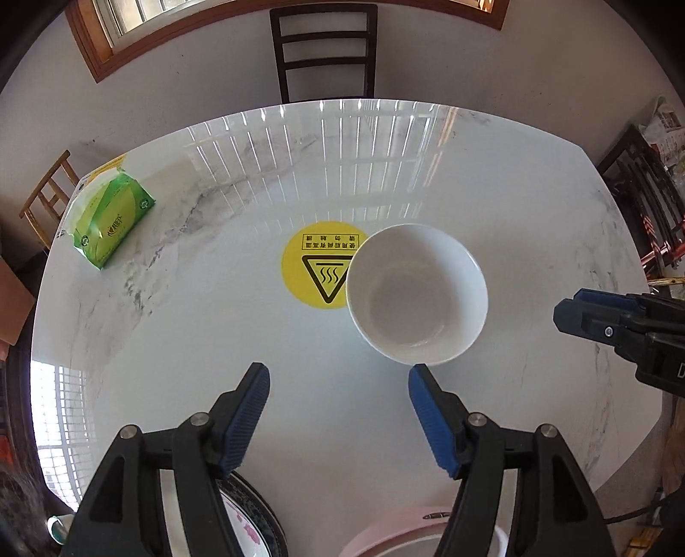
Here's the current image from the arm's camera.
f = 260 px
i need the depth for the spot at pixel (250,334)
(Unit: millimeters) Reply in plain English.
Close to 241 mm.
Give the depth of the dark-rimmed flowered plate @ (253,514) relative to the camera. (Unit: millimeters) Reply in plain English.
Its depth is about 152 mm.
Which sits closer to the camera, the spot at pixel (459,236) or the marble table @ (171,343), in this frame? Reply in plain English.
The marble table @ (171,343), I think.
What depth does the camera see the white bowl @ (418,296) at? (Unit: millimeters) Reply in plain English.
Roughly 249 mm.
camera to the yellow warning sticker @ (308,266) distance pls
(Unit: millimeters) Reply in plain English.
Maybe 263 mm.
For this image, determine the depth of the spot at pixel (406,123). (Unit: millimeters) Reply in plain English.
344 mm, roughly.
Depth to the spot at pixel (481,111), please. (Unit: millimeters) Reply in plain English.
Looks like 858 mm.
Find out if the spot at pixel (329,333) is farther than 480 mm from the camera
no
